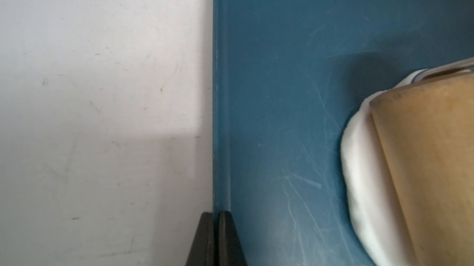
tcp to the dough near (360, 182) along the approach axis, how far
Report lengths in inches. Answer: 0.3in
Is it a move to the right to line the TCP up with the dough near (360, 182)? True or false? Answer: true
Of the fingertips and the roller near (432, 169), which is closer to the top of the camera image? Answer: the roller near (432, 169)
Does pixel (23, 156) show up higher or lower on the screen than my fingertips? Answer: higher
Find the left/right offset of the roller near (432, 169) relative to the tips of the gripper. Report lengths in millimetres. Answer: right by 87mm
